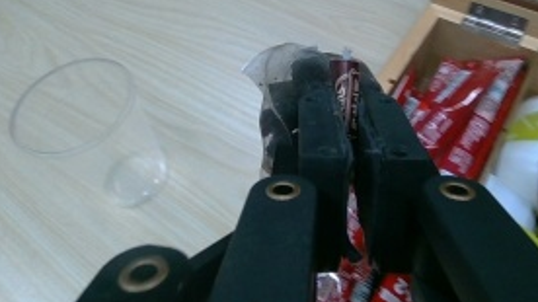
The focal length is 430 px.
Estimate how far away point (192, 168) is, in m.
0.318
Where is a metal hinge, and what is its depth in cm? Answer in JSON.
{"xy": [498, 24], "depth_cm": 28.2}
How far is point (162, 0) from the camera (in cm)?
44.2
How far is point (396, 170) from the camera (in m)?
0.077
